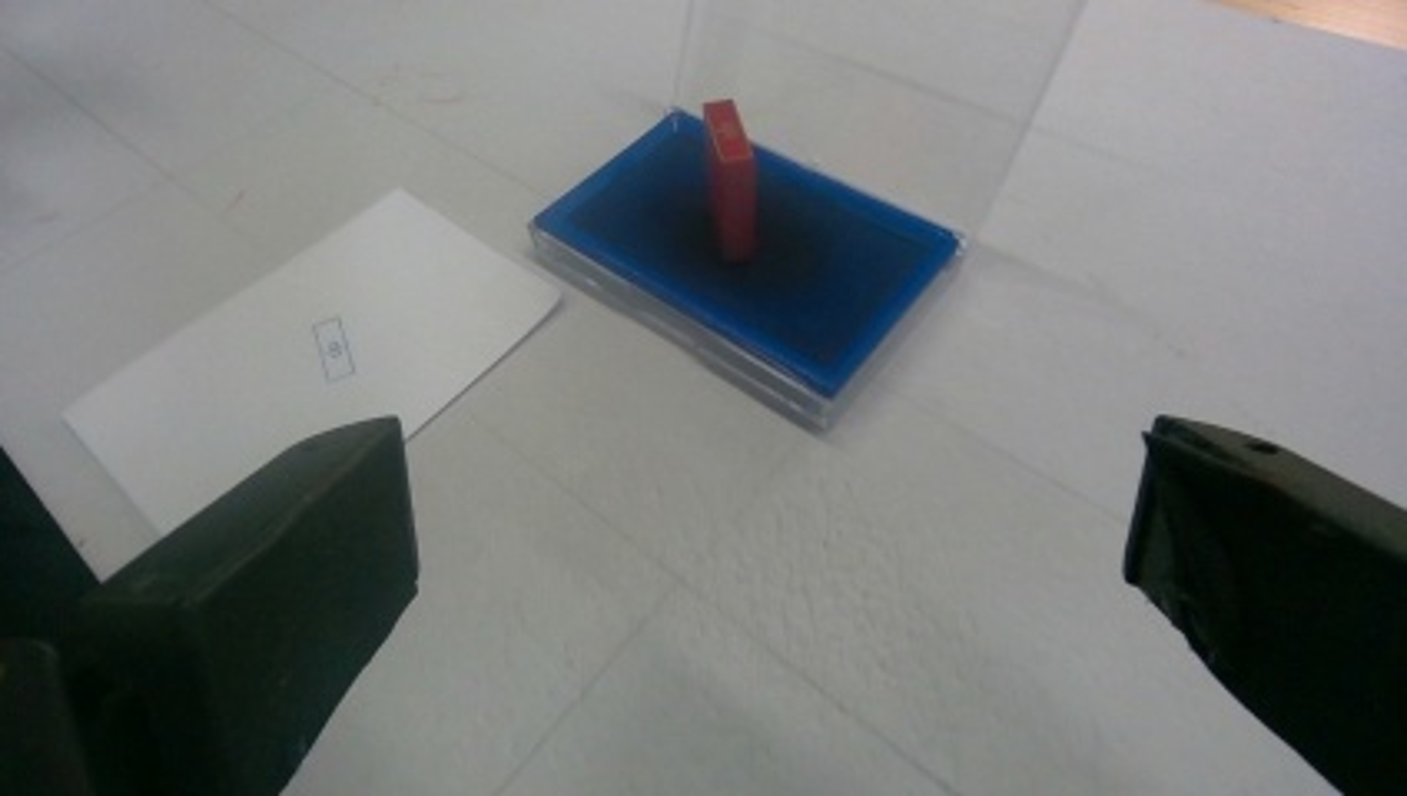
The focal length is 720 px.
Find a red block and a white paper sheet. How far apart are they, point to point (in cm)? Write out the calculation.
Red block: at (731, 150), depth ~ 23.5 cm
White paper sheet: at (370, 330), depth ~ 26.3 cm
Offset across the image ~ 14.2 cm
Depth offset = 26.3 - 23.5 = 2.8 cm
Distance = sqrt(offset across the image**2 + depth offset**2) = sqrt(14.2**2 + 2.8**2) = 14.5 cm
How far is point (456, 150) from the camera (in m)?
0.322
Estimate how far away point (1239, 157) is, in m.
0.293
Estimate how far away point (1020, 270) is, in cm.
26.4
